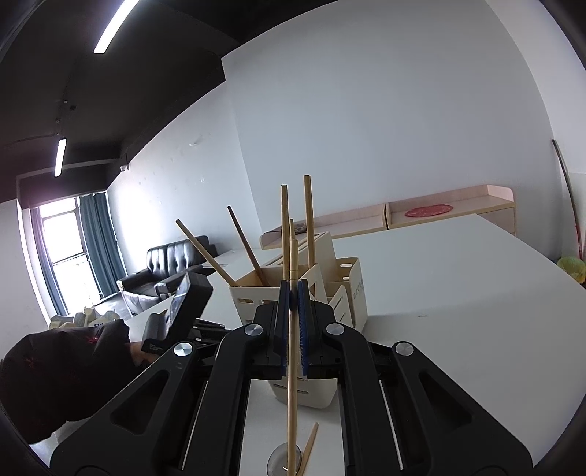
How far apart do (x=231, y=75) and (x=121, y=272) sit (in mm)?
4577

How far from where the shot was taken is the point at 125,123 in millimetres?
2598

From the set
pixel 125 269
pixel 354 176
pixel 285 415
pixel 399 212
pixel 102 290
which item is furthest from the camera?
pixel 125 269

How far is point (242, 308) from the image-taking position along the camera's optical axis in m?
0.20

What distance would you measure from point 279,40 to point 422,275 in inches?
81.26

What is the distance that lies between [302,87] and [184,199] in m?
1.94

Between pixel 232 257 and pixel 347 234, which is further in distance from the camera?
pixel 232 257

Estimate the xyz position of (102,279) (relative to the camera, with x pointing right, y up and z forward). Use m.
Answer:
(-4.075, -1.042, 3.478)

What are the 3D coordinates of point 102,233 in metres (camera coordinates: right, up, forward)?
(-4.171, -0.068, 3.654)

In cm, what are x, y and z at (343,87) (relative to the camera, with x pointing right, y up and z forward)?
(37.5, 104.0, 136.6)

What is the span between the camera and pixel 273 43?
1.48 metres

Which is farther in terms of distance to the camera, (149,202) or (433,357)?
(149,202)

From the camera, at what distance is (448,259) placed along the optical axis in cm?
46.5

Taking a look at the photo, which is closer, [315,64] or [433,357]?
[433,357]

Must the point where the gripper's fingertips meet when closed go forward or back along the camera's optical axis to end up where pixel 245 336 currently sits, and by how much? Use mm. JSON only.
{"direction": "back", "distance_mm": 55}

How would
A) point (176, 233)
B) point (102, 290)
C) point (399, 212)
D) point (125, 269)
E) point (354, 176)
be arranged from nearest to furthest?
point (399, 212) → point (354, 176) → point (176, 233) → point (102, 290) → point (125, 269)

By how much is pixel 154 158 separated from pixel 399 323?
351.0 centimetres

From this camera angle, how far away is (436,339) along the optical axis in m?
0.24

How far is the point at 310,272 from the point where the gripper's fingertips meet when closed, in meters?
0.08

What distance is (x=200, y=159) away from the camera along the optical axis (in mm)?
2342

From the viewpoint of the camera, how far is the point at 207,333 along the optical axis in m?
0.31

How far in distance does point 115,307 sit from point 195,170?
9.781ft

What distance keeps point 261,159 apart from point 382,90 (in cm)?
110.5

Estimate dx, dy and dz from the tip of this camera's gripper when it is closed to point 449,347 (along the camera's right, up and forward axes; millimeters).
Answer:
(212, -120, 88)

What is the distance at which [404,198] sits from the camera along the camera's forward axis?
1.39m

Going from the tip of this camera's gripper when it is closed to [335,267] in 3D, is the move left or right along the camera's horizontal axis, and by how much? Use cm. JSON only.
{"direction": "right", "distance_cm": 6.9}

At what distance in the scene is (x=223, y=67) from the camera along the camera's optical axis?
1.75 meters
